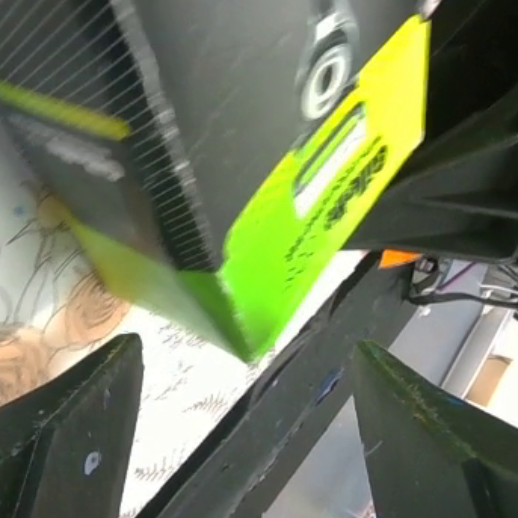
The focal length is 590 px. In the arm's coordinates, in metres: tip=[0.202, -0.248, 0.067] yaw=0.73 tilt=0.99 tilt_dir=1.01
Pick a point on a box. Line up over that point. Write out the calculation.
Box: pixel (207, 76)
Where the gripper would land: (231, 343)
Offset right in the picture ≈ -0.011 m
Offset up in the picture ≈ 0.072 m
Picture right, in the arm's axes = (cos(yaw), sin(yaw)) = (cos(0.73), sin(0.73)) = (0.745, 0.667)
Picture up, in the arm's axes = (-sin(yaw), cos(yaw)) = (-0.667, 0.745)
Move = offset right × picture right + offset up × picture up = -0.011 × (0.745, 0.667) + 0.072 × (-0.667, 0.745) = (-0.056, 0.046) m
Target = tip + move = (0.202, -0.248) + (-0.056, 0.046) = (0.146, -0.202) m
Length of the move = √((-0.056)² + 0.046²) = 0.072 m
Lined up already (within 0.02 m)? 0.072 ≥ 0.02, so no
